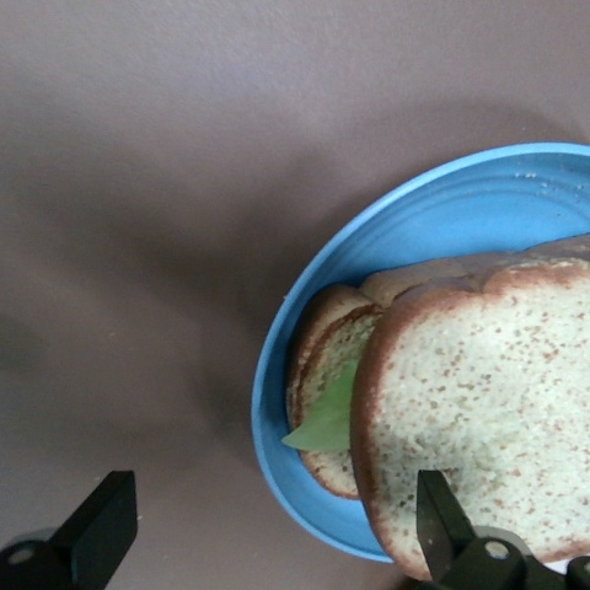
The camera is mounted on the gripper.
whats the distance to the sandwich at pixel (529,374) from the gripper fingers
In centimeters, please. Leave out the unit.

8.9

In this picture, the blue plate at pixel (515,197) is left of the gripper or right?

right

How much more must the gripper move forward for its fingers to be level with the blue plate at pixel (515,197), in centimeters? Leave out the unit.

2.5

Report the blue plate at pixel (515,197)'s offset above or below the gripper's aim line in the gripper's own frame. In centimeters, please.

up by 10.0

